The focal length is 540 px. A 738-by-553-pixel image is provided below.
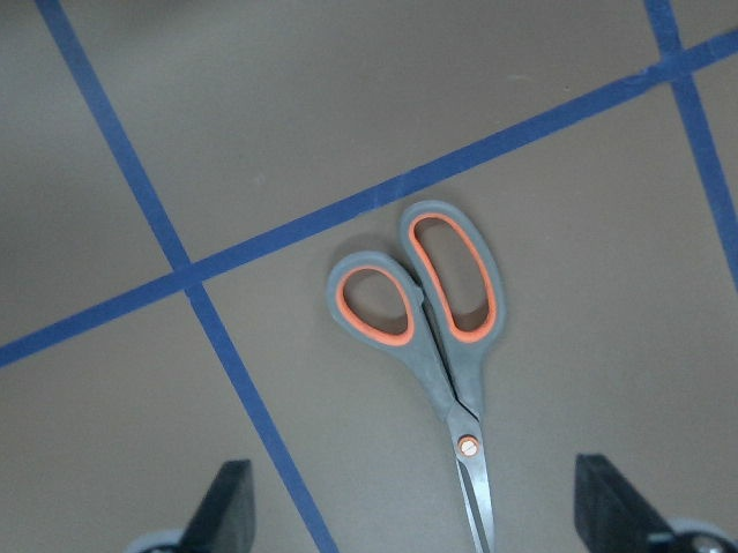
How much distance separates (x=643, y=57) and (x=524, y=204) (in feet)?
0.26

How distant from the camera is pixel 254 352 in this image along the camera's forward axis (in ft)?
0.87

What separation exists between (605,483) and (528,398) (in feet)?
0.45

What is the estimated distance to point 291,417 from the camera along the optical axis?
272 mm

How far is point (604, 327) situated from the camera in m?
0.25

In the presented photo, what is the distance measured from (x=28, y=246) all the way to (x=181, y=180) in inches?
3.32

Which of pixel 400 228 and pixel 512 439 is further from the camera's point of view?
pixel 512 439

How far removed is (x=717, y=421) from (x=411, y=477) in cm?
15.3

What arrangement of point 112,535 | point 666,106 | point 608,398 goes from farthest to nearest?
point 112,535
point 608,398
point 666,106

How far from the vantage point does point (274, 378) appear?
0.879 feet

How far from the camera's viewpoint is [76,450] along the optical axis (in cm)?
28.1

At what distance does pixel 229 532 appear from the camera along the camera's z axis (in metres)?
0.12

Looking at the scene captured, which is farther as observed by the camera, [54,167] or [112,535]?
[112,535]

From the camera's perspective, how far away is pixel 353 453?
275 mm

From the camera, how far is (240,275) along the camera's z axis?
0.26 m

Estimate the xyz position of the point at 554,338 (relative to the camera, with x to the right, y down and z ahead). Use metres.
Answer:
(0.089, 0.030, 0.256)

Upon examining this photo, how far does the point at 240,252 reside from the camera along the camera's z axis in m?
0.26

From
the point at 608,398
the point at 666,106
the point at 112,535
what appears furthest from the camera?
the point at 112,535

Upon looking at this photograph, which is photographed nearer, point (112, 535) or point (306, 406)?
point (306, 406)

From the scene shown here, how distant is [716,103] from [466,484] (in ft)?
0.69

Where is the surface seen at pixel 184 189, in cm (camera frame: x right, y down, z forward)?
(-8.6, -4.0, 25.0)

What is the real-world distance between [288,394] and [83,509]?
0.437 feet

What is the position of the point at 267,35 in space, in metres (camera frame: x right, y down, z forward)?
(-0.044, -0.105, 0.234)
